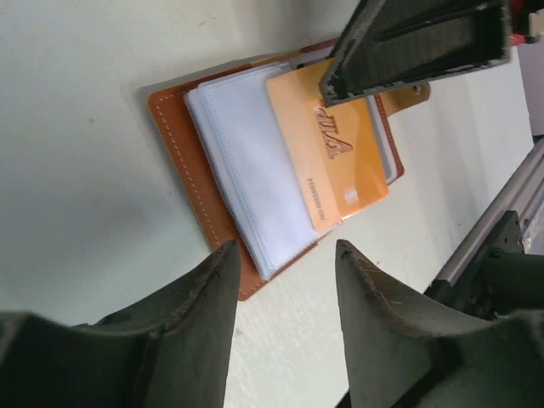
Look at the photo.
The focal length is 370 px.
Operator: The point at (57,138): less than 26 cm from camera? True or false?
Robot: True
Operator: Does the point at (3,299) or the point at (407,312) sit farther from the camera?
Robot: The point at (3,299)
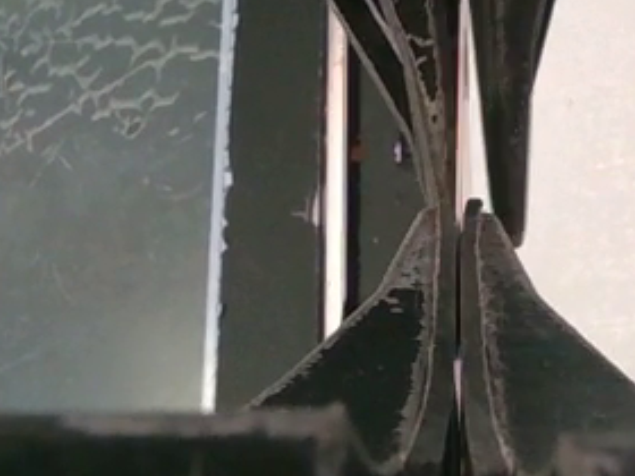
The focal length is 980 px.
Operator: The point at (411,12): less than 24 cm from camera? True or false?
Robot: True
Operator: Does the point at (17,270) or the point at (395,347) sit farther from the camera?
Robot: The point at (17,270)
